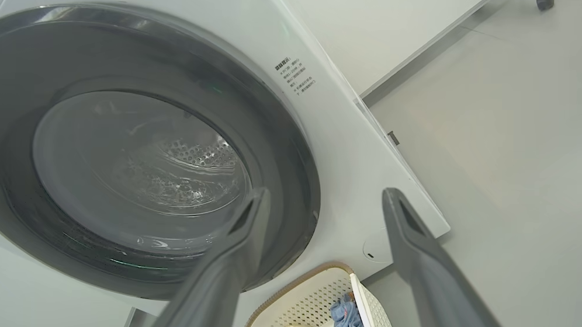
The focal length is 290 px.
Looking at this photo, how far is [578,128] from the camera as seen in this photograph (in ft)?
1.598

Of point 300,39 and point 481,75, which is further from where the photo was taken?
point 481,75

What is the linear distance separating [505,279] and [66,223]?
2.303 ft

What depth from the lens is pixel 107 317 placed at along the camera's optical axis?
3.547 ft

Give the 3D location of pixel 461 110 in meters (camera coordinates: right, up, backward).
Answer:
(0.456, 0.144, -0.742)

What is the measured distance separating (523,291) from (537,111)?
1.318 ft

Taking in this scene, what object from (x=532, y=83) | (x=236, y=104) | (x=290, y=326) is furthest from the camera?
(x=532, y=83)

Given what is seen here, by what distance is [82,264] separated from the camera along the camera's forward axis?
47.0 centimetres

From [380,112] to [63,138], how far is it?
2.918 feet

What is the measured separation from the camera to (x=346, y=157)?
1.349 feet

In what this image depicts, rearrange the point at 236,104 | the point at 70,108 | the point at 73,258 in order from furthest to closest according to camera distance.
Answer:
the point at 73,258 → the point at 70,108 → the point at 236,104

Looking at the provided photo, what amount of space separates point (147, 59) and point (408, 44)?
0.889 m

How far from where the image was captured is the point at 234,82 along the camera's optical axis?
0.303 metres

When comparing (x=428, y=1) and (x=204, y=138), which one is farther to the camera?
(x=428, y=1)

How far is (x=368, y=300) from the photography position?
42.8cm

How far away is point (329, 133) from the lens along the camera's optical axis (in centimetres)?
39.1

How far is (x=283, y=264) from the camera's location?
0.448 metres

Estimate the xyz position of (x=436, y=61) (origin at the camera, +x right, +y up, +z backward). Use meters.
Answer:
(0.508, 0.361, -0.991)

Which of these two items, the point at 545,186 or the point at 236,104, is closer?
the point at 236,104

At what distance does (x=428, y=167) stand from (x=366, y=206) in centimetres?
32.6

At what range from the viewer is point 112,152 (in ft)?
1.412

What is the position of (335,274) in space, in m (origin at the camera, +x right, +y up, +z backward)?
(0.081, -0.206, -0.510)

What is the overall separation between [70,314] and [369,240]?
44.49 inches
